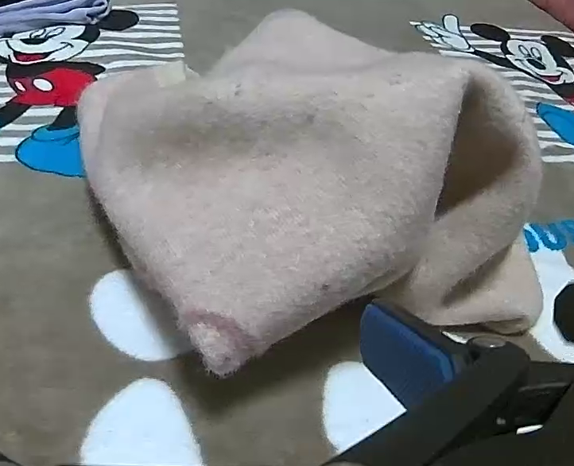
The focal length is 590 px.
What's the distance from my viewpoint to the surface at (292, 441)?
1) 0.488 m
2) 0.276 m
2) 0.276 m
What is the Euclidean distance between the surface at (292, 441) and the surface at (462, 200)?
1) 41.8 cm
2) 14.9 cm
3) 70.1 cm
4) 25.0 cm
2) 14.9 cm
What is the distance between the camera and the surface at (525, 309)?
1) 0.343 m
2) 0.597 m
1) 0.343 m
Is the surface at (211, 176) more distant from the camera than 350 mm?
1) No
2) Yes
1) No
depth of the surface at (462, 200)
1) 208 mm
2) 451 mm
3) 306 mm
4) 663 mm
3) 306 mm
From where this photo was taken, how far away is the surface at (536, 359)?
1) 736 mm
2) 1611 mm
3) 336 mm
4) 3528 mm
3) 336 mm
